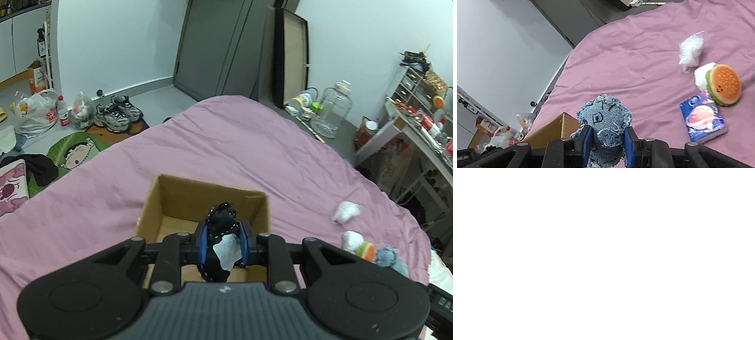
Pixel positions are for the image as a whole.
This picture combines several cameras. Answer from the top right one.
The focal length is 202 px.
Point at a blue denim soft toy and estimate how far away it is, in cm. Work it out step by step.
Location: (606, 120)
Edge pixels: (603, 94), (606, 167)
Span in the image = √((606 - 603)² + (167 - 94)²) = 73 px
Actual span ≈ 4.9 cm
Depth = focal length × actual span / span in the image = 202 × 4.9 / 73 = 13.6 cm
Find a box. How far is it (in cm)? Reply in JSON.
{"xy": [554, 130], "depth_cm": 35.9}
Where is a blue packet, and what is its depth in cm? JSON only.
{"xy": [701, 121], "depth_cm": 24.9}
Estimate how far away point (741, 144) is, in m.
0.210
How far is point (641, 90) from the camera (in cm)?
40.2
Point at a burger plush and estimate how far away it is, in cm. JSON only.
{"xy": [723, 87], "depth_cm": 24.7}
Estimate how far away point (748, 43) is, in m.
0.293
